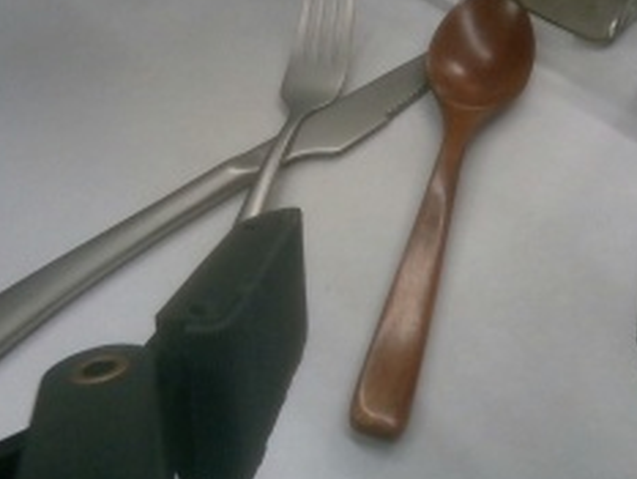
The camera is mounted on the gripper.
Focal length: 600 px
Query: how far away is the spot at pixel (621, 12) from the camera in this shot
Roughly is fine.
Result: roughly 221 mm
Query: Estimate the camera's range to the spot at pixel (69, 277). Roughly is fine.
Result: roughly 196 mm
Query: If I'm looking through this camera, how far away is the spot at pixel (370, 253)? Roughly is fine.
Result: roughly 192 mm
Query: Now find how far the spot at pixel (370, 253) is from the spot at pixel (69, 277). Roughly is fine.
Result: roughly 91 mm
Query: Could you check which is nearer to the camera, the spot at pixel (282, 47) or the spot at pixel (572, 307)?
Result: the spot at pixel (572, 307)
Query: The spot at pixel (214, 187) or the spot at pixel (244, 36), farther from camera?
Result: the spot at pixel (244, 36)
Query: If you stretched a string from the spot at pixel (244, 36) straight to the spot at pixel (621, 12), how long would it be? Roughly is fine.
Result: roughly 159 mm
